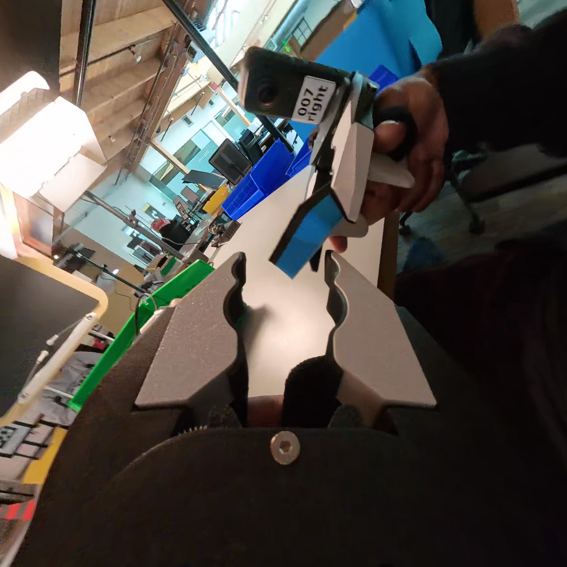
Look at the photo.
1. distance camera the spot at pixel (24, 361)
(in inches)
I'd estimate 21.4 inches.
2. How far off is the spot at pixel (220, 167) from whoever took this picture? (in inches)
Estimated at 83.6 inches.
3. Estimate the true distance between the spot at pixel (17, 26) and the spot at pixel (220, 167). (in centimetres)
Best guess: 180.1 centimetres.
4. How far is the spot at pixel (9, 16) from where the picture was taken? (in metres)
Depth: 1.842 metres.
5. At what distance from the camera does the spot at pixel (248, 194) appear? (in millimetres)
Close to 1039 millimetres.
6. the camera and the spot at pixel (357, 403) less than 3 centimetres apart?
no
